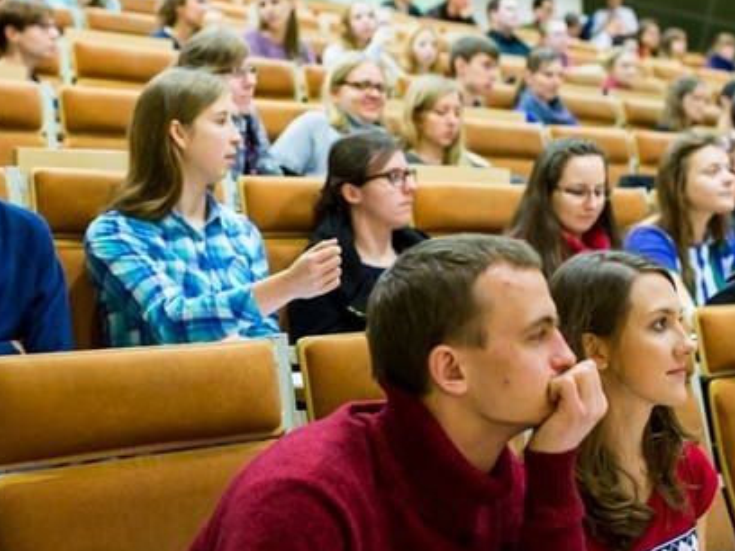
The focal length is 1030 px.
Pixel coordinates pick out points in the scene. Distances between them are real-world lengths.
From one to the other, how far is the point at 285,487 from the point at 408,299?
0.76 feet

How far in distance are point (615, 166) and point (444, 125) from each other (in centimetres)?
133

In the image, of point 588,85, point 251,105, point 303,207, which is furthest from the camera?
point 588,85

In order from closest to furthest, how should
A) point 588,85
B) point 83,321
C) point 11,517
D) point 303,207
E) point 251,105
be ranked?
point 11,517 → point 83,321 → point 303,207 → point 251,105 → point 588,85

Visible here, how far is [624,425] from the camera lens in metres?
1.35

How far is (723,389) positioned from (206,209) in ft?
3.44

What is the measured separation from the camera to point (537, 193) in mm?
2421

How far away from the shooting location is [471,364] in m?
1.00

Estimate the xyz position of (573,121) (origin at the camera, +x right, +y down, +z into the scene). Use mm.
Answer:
(935, -698, 4639)

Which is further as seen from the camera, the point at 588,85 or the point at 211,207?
the point at 588,85

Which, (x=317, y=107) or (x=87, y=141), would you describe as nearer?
(x=87, y=141)

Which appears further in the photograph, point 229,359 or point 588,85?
point 588,85

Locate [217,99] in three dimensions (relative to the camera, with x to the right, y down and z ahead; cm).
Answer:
(-29, -34, 201)

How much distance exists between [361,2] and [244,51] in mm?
2212

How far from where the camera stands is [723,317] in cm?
192

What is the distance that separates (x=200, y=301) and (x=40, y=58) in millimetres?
1911

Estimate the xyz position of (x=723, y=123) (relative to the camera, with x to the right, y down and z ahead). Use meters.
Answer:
(1.72, -0.73, 4.91)

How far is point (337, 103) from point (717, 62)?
593 cm

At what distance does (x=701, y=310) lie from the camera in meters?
1.92

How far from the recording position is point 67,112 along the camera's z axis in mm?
3061

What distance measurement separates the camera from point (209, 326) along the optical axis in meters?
1.79

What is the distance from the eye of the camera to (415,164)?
303 cm

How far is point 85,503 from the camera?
3.98ft
